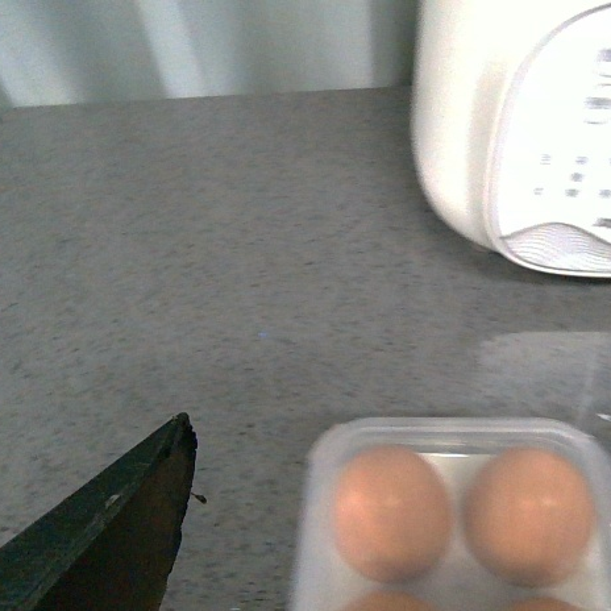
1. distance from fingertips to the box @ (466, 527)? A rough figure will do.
It measures 0.08 m.
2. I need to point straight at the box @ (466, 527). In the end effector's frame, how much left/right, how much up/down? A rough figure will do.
Move 0.03 m to the right and 0.07 m down.
